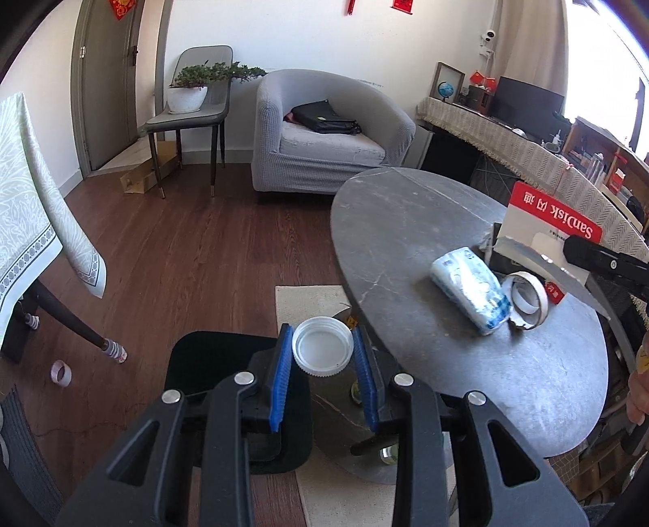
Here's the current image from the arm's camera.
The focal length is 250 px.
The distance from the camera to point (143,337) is 592 mm.
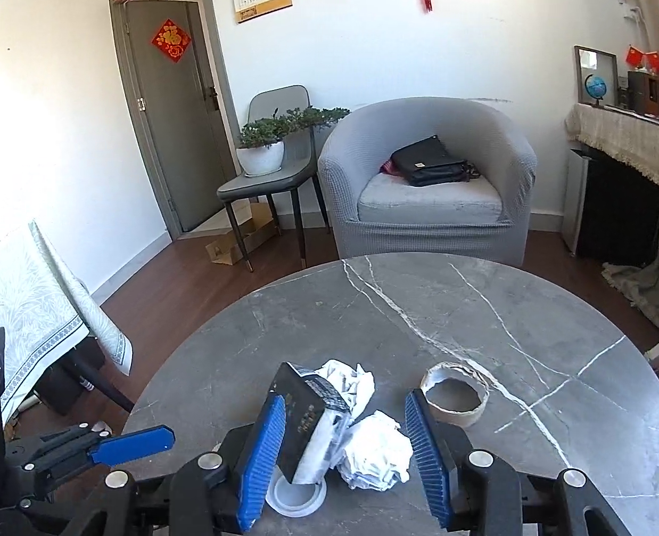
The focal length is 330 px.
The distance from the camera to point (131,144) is 1895 mm.
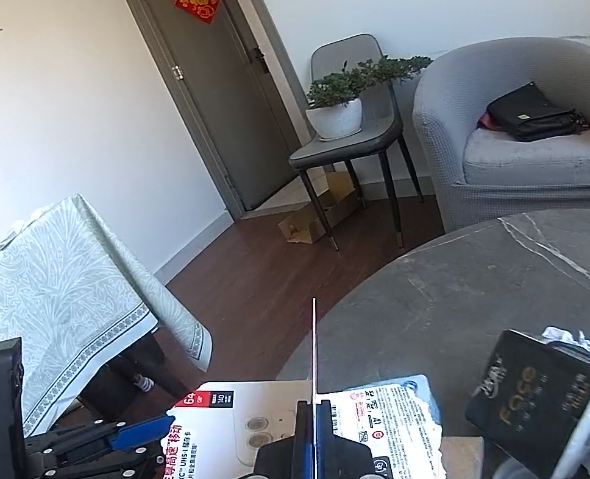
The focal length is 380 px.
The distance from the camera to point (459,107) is 1066 mm.
